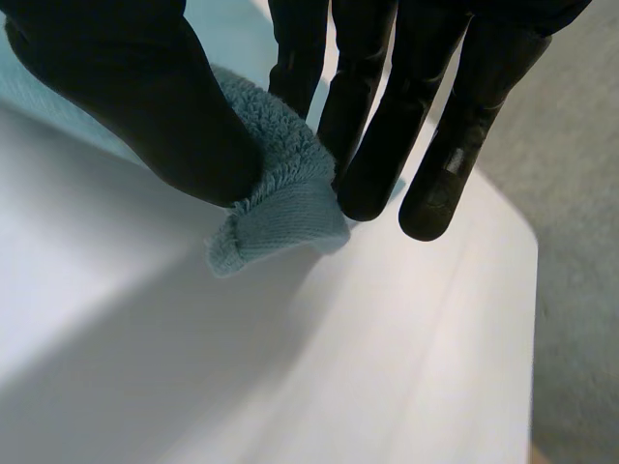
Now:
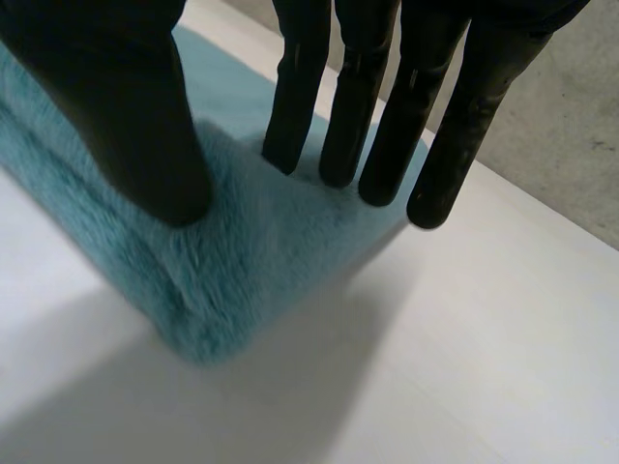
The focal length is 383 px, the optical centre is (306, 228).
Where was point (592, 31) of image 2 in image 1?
out of view
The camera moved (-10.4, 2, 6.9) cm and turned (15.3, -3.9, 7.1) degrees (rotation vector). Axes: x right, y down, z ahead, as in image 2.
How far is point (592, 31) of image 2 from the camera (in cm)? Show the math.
Same point in image 1: out of view, so can't triangulate
Depth by eye: about 50.5 cm
